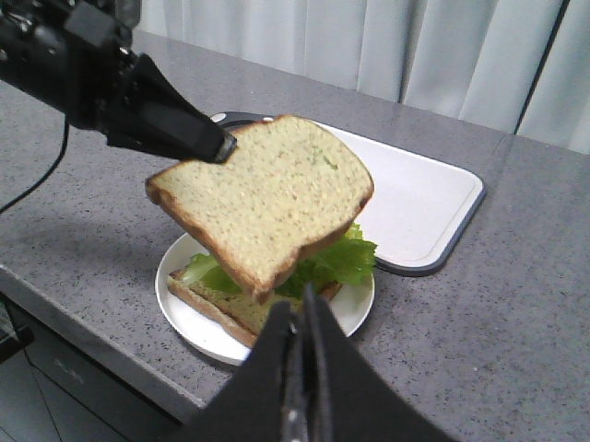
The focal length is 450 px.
Query: The spot at <44, 234> — depth? Answer in centimeters.
Result: Around 44.4 cm.
Query: Depth reading at the spot at <524, 194>? Answer in centimeters.
Result: Around 57.3 cm.
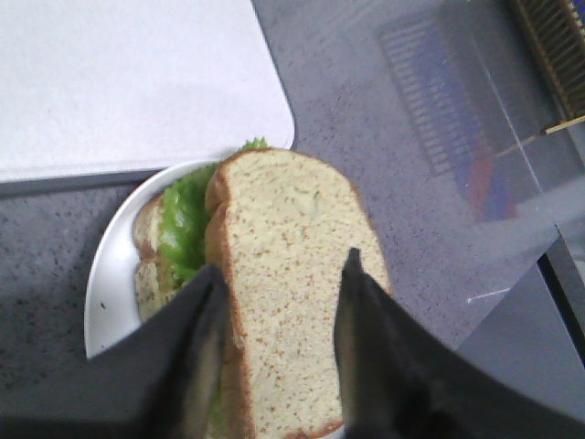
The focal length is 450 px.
Query: The spot at <65, 349> — depth? Answer in centimeters.
Result: Around 19.8 cm.
Query: Depth reading at the spot at <233, 157>? Answer in centimeters.
Result: Around 23.2 cm.
